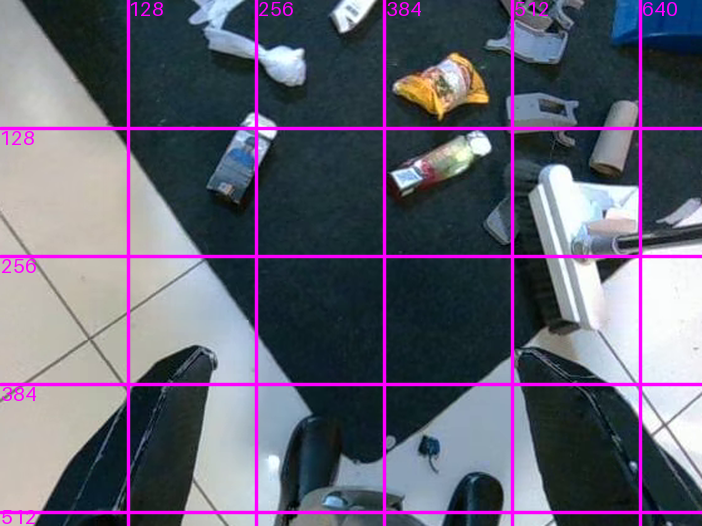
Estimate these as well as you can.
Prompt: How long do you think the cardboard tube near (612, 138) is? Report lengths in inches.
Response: 4.3

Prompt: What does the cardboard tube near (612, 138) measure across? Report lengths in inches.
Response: 1.8

